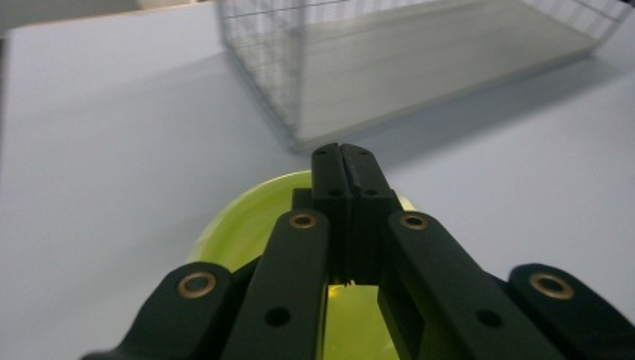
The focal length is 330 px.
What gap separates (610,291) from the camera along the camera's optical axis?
7.77 inches

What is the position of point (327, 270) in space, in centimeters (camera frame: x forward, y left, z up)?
(6.7, -0.2, -1.9)

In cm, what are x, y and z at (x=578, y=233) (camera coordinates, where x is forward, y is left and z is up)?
(22.3, -18.1, -3.7)

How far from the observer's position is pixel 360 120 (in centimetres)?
25.1

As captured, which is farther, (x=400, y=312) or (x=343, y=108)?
(x=343, y=108)

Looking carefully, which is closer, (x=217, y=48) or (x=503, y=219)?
(x=503, y=219)

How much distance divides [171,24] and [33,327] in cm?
30.0

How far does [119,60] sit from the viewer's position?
29.4cm

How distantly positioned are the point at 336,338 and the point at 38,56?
0.343 metres

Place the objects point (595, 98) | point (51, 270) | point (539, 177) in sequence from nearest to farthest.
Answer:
point (51, 270)
point (539, 177)
point (595, 98)

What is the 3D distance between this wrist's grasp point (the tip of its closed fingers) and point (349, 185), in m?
0.018

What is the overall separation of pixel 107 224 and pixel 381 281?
0.182 meters

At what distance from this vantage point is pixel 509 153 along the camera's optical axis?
266 millimetres

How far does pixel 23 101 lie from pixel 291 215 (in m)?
0.290

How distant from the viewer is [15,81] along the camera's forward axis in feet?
0.867

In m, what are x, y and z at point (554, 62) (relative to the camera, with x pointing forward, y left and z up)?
(0.346, -0.254, 0.126)

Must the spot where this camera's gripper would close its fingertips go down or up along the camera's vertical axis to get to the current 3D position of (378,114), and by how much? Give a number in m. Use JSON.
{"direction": "up", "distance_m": 0.054}

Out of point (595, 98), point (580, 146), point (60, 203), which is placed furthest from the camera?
point (595, 98)

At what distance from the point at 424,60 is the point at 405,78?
0.042 metres

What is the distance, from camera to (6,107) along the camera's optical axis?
0.809 ft

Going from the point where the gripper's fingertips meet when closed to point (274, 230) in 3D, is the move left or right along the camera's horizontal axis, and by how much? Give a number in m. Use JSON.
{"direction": "left", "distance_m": 0.020}

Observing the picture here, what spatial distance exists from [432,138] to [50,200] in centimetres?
27.4

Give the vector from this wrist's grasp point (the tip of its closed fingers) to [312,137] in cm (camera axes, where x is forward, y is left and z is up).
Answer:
(12.4, 1.4, 3.3)

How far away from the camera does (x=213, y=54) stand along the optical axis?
31.4cm

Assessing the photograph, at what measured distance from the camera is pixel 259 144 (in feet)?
0.809

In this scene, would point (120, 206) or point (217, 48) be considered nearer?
point (120, 206)

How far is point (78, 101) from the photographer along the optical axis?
10.12 inches
